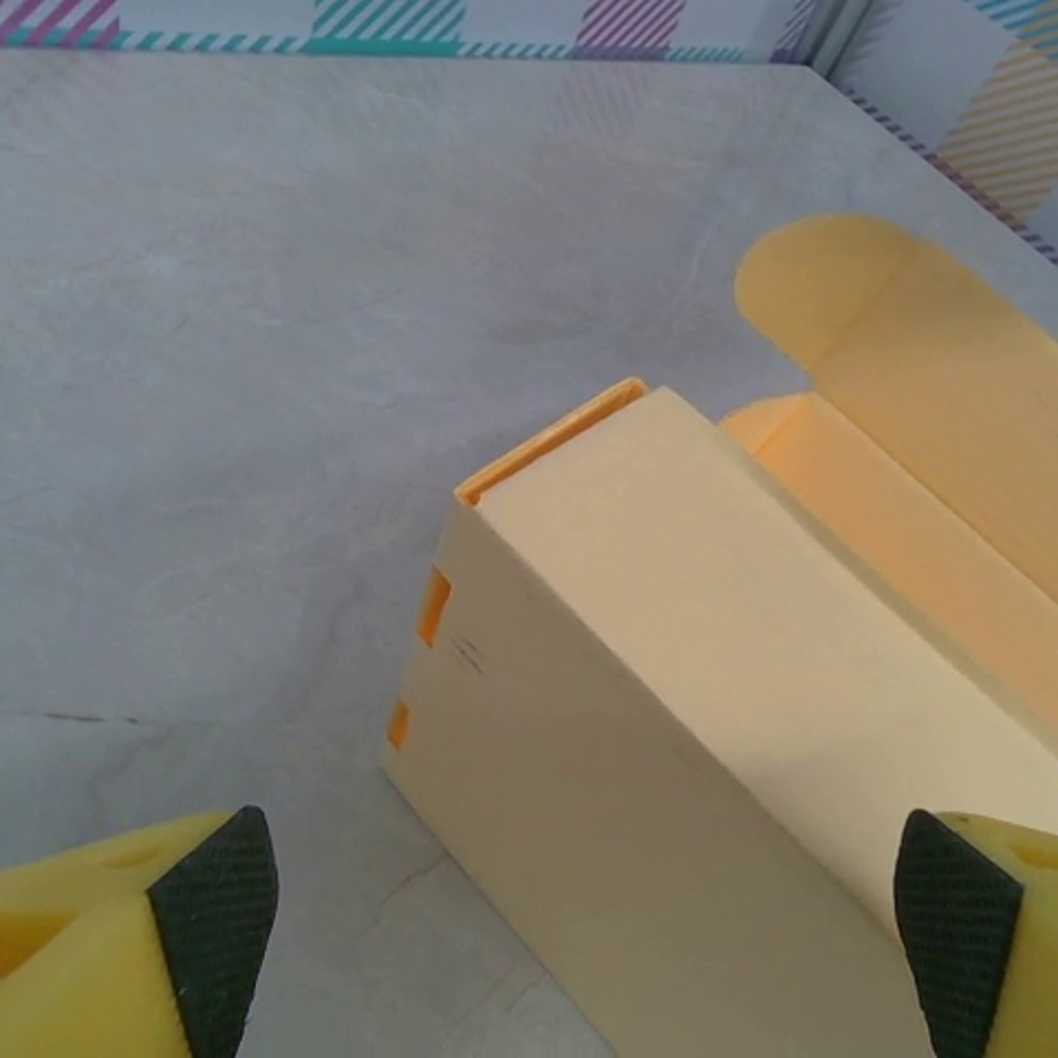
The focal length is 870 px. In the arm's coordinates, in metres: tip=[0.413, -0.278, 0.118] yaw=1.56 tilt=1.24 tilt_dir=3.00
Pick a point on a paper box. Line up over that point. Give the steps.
Paper box: pixel (931, 583)
Where the gripper would land: below the image
Error right in the image ≈ 0.089 m
Error up in the image ≈ 0.081 m
Image right, in the arm's axes = (cos(yaw), sin(yaw)) = (cos(1.56), sin(1.56)) = (0.011, 1.000)
Image up, in the arm's axes = (-sin(yaw), cos(yaw)) = (-1.000, 0.011)
Move = error right × image right + error up × image up = 0.089 × (0.011, 1.000) + 0.081 × (-1.000, 0.011) = (-0.080, 0.090) m
New position = tip + move = (0.413, -0.278) + (-0.080, 0.090) = (0.333, -0.188) m
Length of the move = √((-0.080)² + 0.090²) = 0.120 m
Already lined up (within 0.02 m)? 0.120 ≥ 0.02, so no
